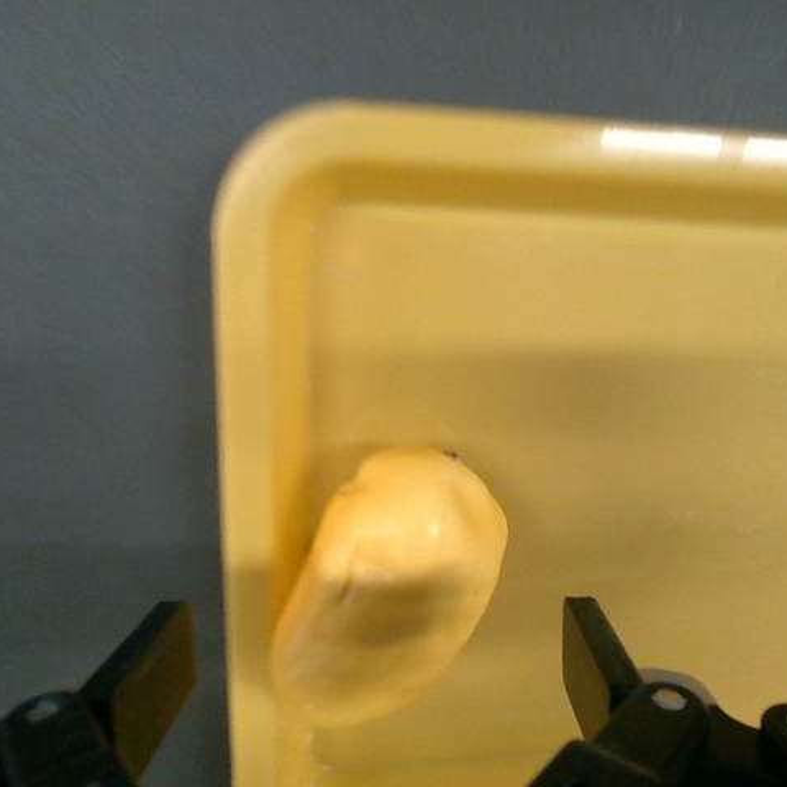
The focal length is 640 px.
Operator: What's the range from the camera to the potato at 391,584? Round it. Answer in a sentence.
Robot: The camera is 18 cm from the potato at 391,584.
